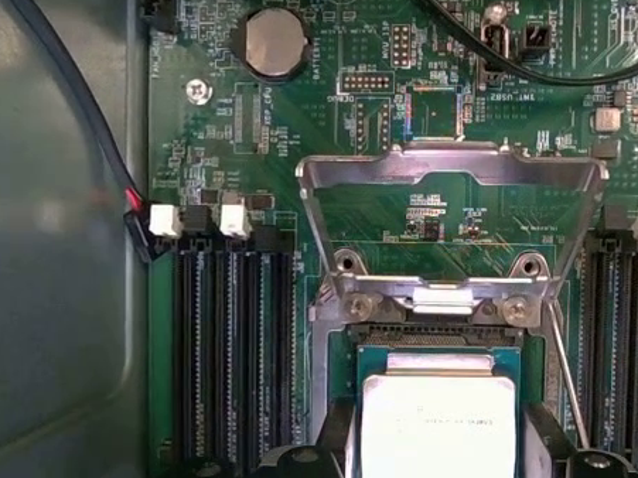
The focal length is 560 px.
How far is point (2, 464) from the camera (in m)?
0.120
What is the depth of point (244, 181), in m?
0.174
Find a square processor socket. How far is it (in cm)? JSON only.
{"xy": [437, 433], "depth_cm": 13.7}
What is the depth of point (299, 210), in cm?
17.3
